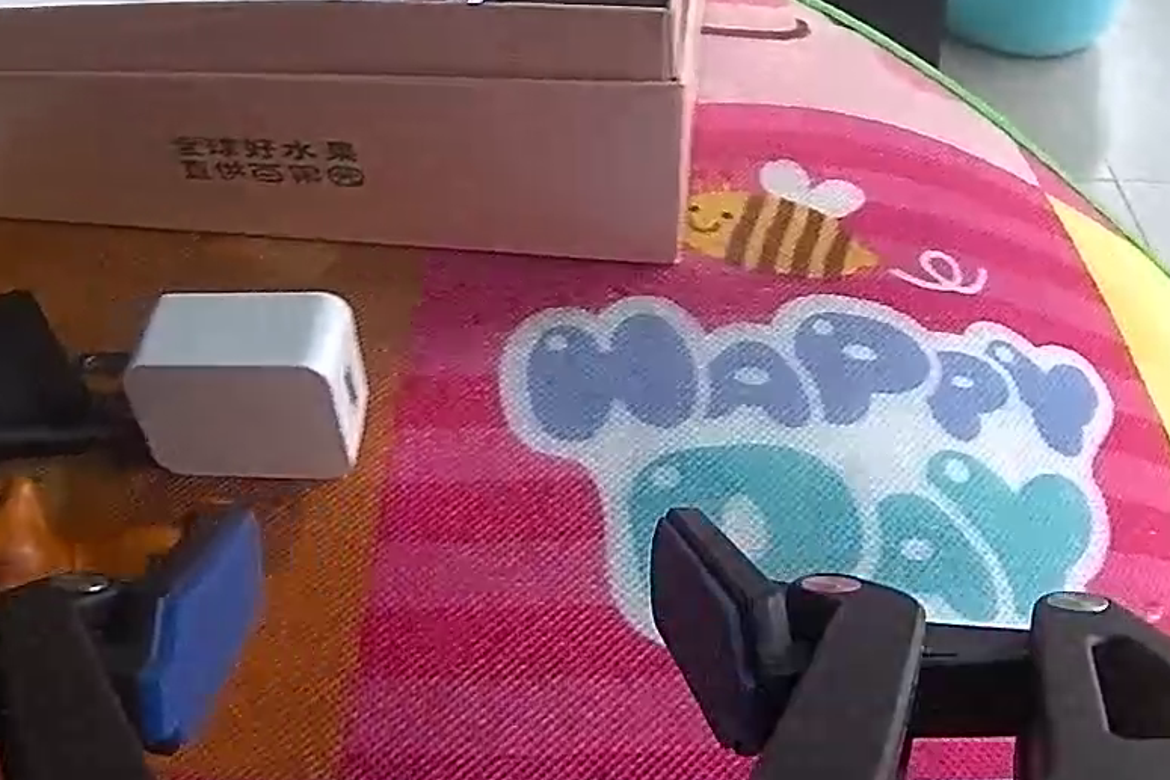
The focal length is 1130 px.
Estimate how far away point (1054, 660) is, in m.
0.077
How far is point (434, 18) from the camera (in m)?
0.236
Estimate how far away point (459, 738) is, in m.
0.180
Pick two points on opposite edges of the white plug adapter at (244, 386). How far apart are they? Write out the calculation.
Real size ≈ 3.9 cm
Endpoints: (244, 293), (244, 477)
Apparent size = 477 − 293 = 184 px
